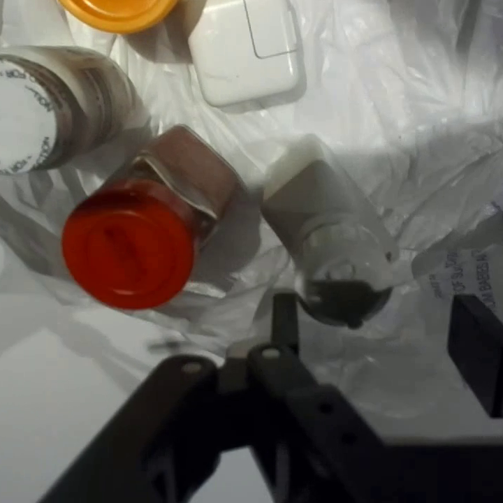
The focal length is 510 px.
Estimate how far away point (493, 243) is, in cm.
25.9
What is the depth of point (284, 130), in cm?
25.7
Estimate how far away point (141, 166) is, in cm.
18.6
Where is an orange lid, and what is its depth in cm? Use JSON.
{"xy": [127, 235], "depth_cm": 16.7}
